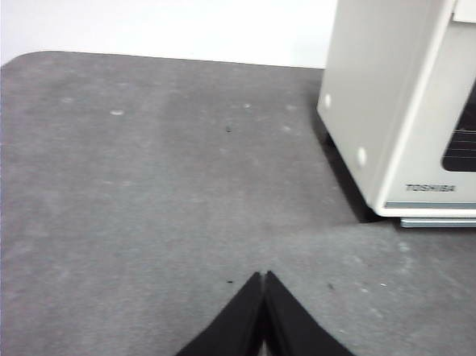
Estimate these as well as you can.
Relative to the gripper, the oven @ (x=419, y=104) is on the right.
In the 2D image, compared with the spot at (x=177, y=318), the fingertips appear higher.
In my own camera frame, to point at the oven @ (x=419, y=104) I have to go up.
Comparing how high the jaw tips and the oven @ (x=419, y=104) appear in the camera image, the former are lower.
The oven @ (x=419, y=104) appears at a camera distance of 10in.
